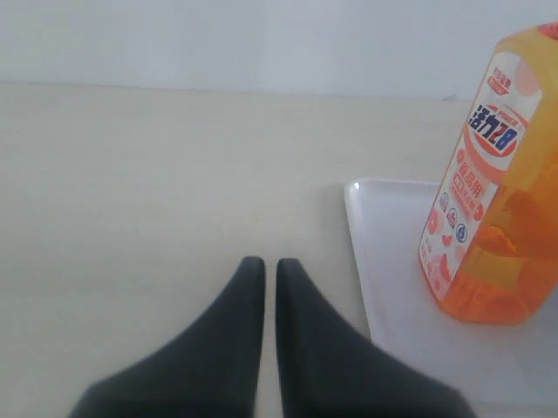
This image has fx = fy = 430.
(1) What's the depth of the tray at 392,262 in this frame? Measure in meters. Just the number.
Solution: 0.39
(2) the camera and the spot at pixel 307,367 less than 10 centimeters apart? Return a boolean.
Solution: true
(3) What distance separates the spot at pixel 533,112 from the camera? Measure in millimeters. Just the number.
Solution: 241
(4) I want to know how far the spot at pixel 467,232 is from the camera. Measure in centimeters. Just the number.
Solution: 30
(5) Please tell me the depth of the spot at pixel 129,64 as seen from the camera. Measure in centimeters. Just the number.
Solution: 66
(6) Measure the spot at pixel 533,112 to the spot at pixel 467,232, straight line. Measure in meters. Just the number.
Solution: 0.09
